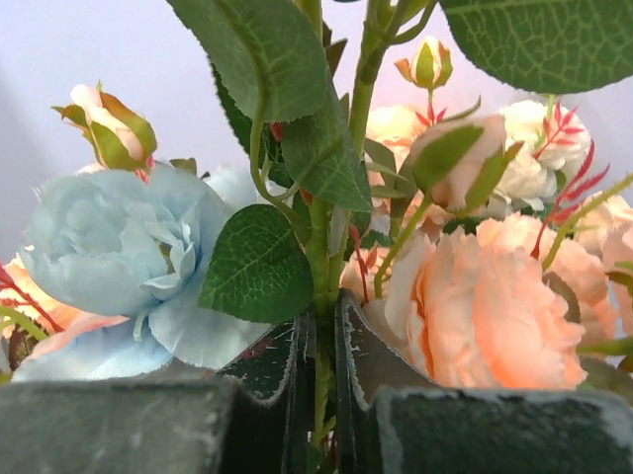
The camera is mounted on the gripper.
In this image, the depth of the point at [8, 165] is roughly 21.7 in.
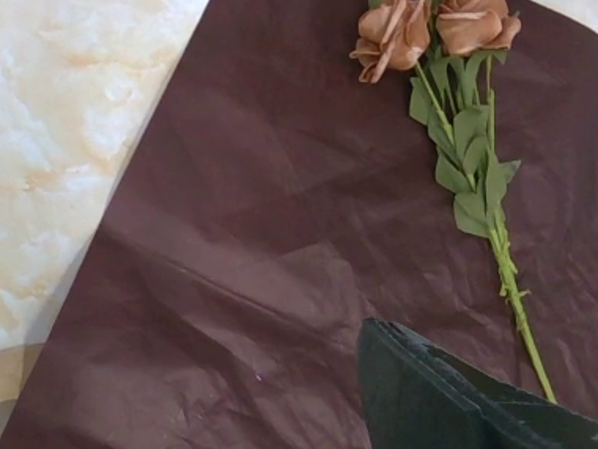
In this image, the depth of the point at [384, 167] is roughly 16.7 in.
